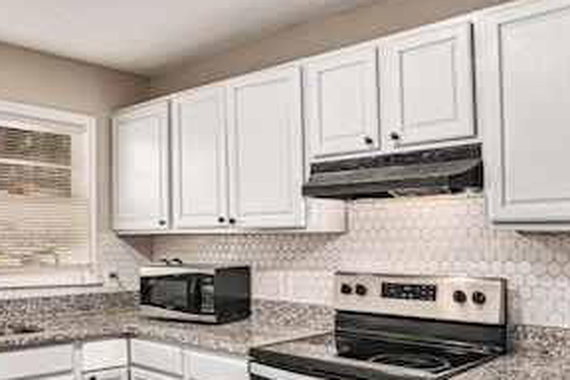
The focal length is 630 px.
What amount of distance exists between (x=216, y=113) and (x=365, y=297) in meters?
1.27

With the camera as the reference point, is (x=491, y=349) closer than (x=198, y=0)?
Yes

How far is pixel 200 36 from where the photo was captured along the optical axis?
3.60 meters

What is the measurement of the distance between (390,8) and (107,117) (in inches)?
77.5

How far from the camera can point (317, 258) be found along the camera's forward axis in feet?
11.0

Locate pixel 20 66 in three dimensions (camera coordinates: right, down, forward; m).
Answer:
(-1.58, -0.73, 3.67)

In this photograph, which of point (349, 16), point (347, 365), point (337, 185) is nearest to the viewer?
point (347, 365)

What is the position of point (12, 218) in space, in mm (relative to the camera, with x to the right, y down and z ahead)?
(-1607, 170, 3582)

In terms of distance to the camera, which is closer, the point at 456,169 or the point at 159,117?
the point at 456,169

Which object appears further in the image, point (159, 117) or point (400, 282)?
point (159, 117)

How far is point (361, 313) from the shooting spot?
9.86 feet

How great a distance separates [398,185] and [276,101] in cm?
90

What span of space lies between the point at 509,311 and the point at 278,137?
1.31 m

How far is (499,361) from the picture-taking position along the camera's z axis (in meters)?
2.43

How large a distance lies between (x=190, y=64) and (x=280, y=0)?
1.16 metres

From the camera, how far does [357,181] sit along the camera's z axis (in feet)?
8.81

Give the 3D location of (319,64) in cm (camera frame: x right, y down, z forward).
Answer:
(15, -57, 297)

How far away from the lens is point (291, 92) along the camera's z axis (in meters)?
3.08

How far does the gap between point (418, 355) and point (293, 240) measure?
44.2 inches

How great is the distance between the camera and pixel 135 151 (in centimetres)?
391

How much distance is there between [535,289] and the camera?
2595 millimetres

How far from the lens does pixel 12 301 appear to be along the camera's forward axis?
3.50 metres

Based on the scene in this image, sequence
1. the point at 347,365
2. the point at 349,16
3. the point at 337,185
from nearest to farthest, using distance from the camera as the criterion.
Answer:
1. the point at 347,365
2. the point at 337,185
3. the point at 349,16
